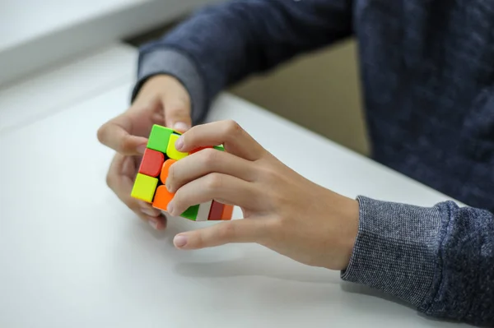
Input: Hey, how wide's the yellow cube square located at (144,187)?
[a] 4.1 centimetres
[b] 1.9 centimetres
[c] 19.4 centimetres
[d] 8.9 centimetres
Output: [b]
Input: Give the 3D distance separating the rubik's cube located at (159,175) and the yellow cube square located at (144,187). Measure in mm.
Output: 15 millimetres
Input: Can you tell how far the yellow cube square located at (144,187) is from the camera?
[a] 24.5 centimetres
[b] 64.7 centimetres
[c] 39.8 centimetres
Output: [b]
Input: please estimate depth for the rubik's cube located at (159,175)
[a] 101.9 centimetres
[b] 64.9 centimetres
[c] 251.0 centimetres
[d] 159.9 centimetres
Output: [b]
